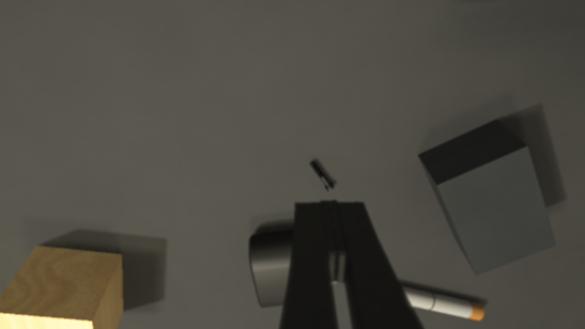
Tell me the distance between the surface at (460, 45) and the surface at (419, 91).
(1) 5.6 cm (2) 2.7 cm
2
What's the distance between the pen at (444, 303) and the surface at (41, 266)?
(1) 39.0 cm (2) 23.5 cm
2
How far away does the pen at (444, 303) sit from the point where this was shot?
(1) 40.9 cm (2) 62.7 cm (3) 26.7 cm (4) 96.0 cm
3
How far do you reckon the plug at (271, 265) is from the block at (490, 196)?
(1) 11.3 cm (2) 19.9 cm (3) 35.3 cm (4) 6.4 cm
1
